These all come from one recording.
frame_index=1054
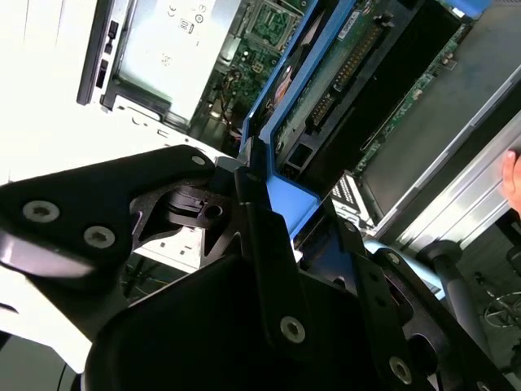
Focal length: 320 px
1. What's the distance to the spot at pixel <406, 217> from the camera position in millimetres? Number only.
349
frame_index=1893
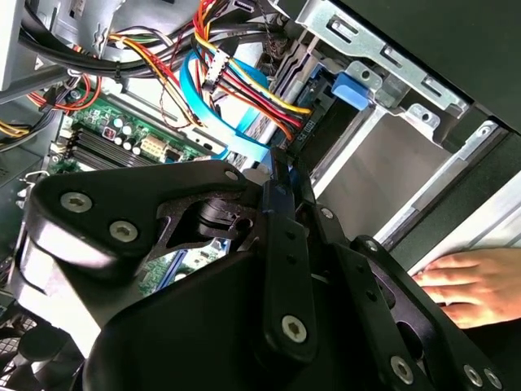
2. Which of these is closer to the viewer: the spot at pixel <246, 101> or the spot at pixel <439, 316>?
spot at pixel <439, 316>
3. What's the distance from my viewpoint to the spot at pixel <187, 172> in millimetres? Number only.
101
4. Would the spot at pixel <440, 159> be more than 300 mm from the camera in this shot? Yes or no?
no
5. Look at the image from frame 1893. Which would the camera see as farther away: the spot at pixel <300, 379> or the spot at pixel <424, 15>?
spot at pixel <424, 15>
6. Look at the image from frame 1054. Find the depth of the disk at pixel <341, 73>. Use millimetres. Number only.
118
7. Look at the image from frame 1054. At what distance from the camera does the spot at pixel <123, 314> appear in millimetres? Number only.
61
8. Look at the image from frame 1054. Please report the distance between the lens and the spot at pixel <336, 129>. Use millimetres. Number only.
124
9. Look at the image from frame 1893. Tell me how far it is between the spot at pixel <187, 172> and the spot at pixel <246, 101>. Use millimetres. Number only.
66
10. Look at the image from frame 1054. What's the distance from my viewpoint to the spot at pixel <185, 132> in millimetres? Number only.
312
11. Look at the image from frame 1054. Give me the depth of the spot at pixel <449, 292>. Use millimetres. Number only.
540
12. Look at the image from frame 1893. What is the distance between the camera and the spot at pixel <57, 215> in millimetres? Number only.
66
